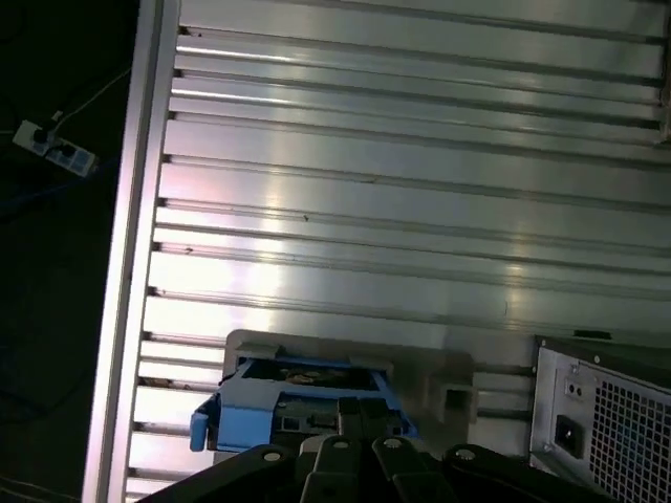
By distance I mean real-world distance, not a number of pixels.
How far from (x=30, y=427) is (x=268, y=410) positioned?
1.337 m

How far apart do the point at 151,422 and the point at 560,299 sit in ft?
1.254

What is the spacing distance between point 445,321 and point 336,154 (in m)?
0.179

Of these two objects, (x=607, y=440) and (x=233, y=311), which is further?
(x=233, y=311)

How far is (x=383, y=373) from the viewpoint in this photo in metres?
0.329

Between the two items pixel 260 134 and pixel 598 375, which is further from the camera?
pixel 260 134

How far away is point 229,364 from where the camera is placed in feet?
1.176

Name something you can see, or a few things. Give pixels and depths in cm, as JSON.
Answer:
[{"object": "disk", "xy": [305, 402], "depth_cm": 23.5}]

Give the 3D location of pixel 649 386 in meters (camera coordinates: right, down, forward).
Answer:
(0.190, 0.077, 0.247)

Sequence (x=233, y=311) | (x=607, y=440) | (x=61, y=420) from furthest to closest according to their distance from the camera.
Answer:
(x=61, y=420), (x=233, y=311), (x=607, y=440)

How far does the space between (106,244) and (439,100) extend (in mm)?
1112

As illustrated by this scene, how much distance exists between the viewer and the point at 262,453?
10.7 cm

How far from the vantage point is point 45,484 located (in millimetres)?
1173

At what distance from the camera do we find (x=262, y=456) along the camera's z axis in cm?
10.6

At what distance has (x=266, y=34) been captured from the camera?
0.379 meters

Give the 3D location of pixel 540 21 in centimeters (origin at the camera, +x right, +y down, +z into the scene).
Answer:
(19.2, -22.0, 38.2)

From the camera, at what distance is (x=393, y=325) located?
0.370m

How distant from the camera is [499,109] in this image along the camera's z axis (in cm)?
38.0
